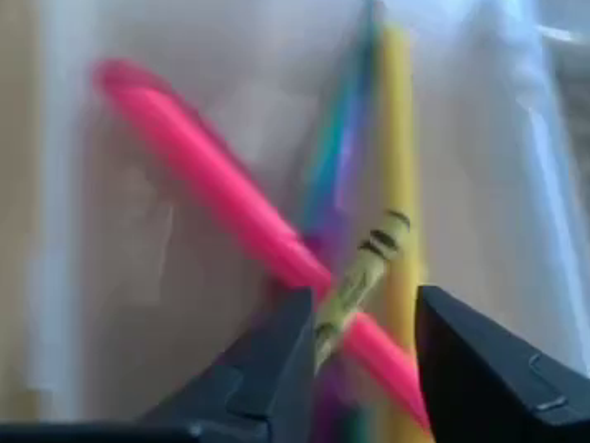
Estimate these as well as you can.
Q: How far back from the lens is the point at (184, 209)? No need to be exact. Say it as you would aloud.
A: Fourteen centimetres
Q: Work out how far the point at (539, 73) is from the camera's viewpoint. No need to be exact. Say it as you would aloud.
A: Sixteen centimetres
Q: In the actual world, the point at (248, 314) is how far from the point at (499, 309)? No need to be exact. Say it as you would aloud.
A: Eight centimetres
